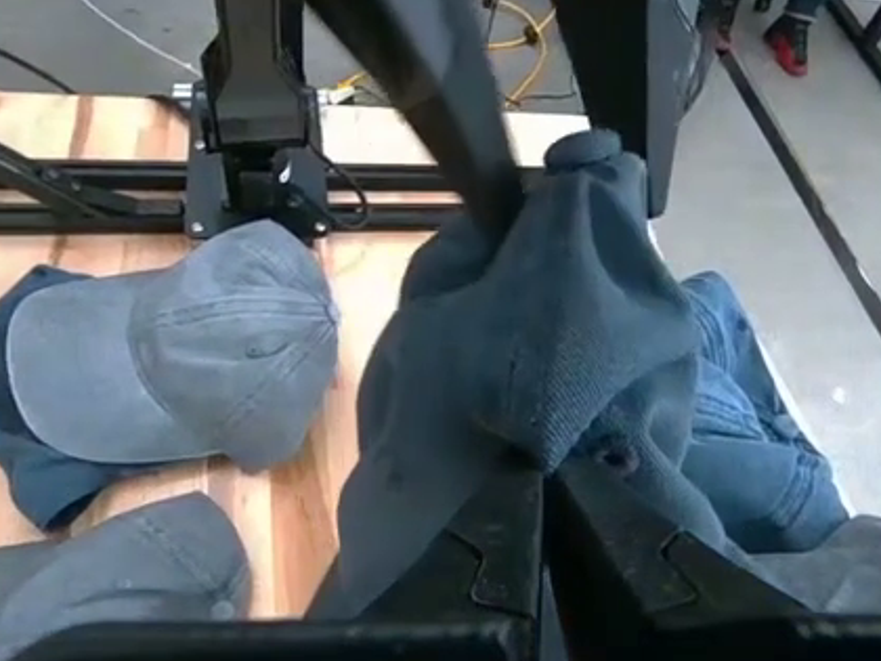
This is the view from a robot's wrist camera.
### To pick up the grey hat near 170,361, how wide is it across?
Approximately 0.147 m.

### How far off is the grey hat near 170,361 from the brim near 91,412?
Approximately 0.062 m.

